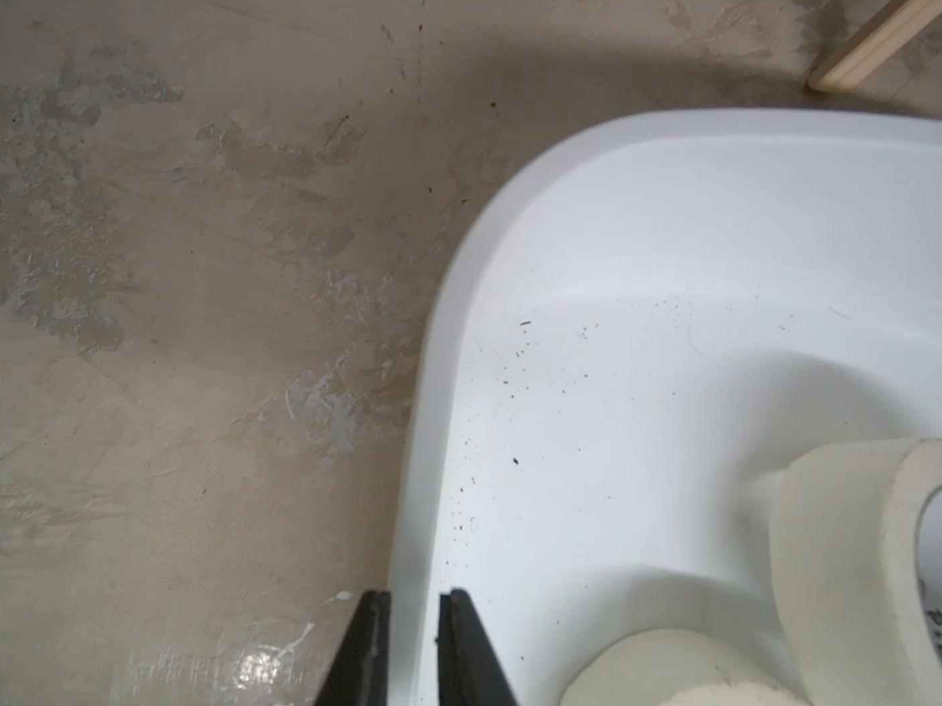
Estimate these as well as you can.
| the pinched cream masking-tape roll at [917, 589] sideways distance from gripper (inches) | right 6.3 |
| depth at the pinched cream masking-tape roll at [917, 589] (inches) | 5.6 |
